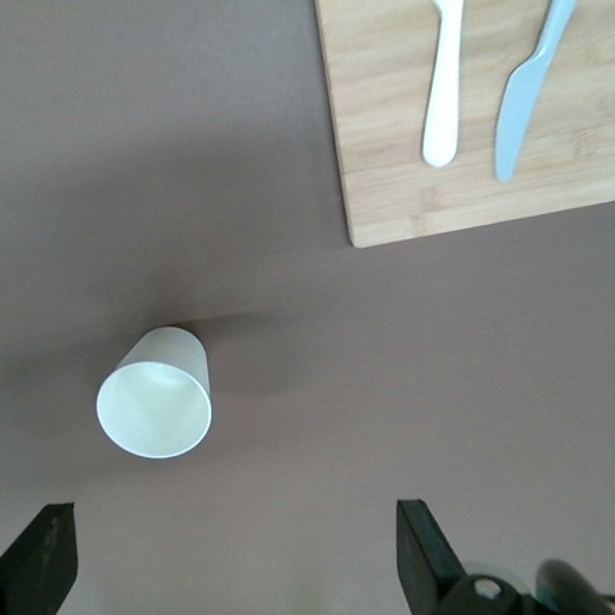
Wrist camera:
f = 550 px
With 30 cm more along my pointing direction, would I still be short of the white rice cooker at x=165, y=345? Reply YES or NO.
This photo doesn't show any white rice cooker.
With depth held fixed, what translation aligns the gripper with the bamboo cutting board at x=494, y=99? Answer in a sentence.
The gripper is lined up with the bamboo cutting board at x=494, y=99 once it moves 16.1 cm to the right and 17.7 cm up.
